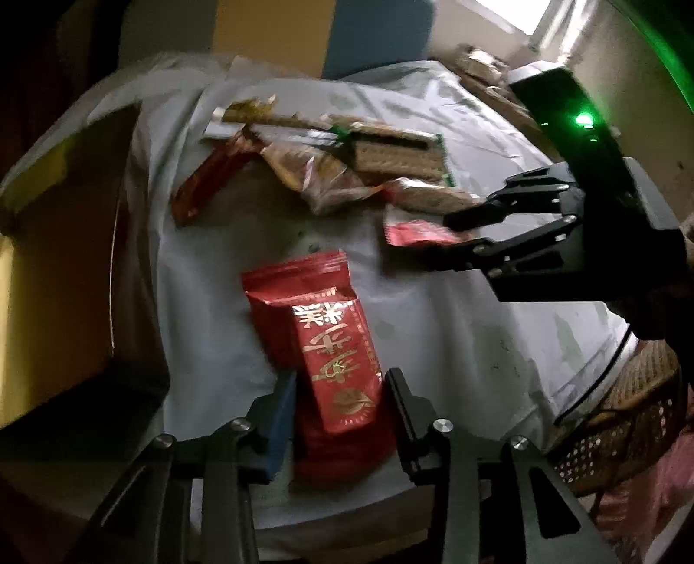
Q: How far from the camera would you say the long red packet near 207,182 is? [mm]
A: Looks like 149 mm.
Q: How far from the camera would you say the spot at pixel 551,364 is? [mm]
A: Looks like 166 mm.
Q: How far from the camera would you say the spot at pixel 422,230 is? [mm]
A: Looks like 175 mm.
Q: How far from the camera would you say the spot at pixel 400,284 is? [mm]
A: Looks like 166 mm.
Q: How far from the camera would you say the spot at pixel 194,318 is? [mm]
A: Looks like 124 mm.
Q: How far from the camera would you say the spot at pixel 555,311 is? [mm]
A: Looks like 197 mm.
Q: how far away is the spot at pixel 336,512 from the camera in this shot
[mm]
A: The depth is 98 mm.
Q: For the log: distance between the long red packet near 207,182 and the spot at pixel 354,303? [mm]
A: About 126 mm apart.
